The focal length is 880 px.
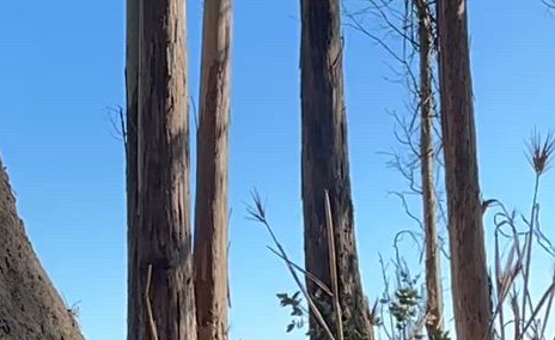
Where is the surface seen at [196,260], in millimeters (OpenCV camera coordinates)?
(-750, 841, 8207)

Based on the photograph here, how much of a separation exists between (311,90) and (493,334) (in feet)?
22.5

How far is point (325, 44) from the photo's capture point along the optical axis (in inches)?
323

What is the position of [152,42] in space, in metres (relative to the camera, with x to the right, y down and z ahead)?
(-0.97, -0.99, 6.92)

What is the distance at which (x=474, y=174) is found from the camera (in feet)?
27.2

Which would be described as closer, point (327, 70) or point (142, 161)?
point (142, 161)

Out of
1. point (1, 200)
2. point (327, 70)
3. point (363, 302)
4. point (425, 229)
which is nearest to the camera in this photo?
point (363, 302)

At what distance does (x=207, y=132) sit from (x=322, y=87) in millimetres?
1242

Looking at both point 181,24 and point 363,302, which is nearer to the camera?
point 363,302

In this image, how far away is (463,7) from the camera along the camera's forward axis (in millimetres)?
8551

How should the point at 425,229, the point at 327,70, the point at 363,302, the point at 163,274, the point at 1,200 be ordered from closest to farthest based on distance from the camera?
1. the point at 363,302
2. the point at 1,200
3. the point at 163,274
4. the point at 327,70
5. the point at 425,229

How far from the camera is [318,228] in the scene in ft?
26.0

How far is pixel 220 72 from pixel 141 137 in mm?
1960

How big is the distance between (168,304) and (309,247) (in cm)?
164

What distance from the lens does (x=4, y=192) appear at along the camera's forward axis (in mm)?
4142

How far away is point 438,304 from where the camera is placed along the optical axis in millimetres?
11224

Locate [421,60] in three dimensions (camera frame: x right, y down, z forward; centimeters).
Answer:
(208, -158, 1270)

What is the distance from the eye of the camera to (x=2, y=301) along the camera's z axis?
3.72 m

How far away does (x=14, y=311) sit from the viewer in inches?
148

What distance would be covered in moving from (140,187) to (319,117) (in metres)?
1.94

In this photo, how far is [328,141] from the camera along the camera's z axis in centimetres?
799

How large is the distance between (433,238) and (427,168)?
3.52 feet

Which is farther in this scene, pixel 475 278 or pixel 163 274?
pixel 475 278
